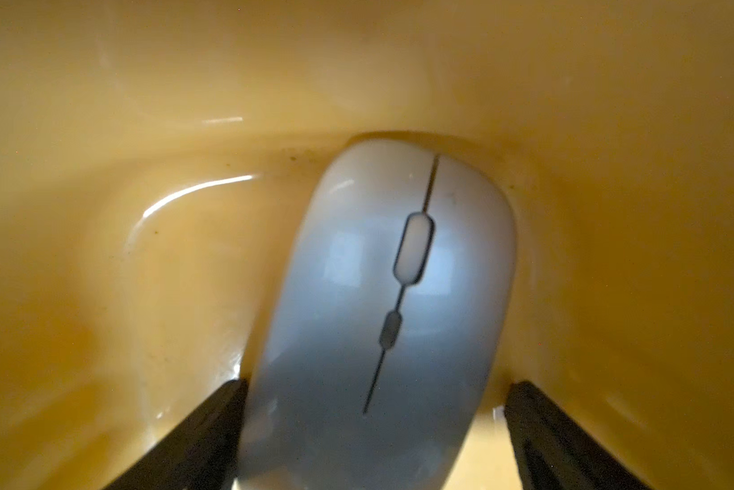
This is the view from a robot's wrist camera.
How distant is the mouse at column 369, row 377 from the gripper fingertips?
24 millimetres
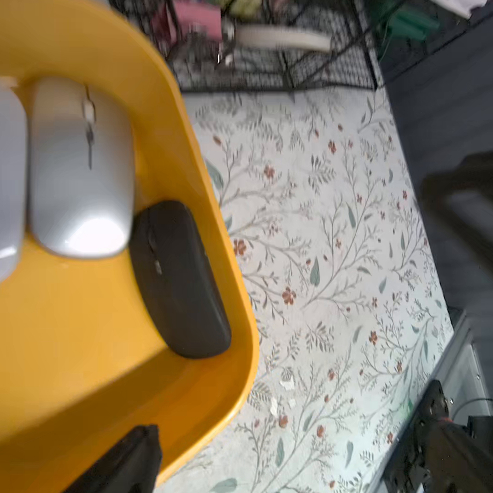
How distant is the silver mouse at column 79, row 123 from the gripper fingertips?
207 millimetres
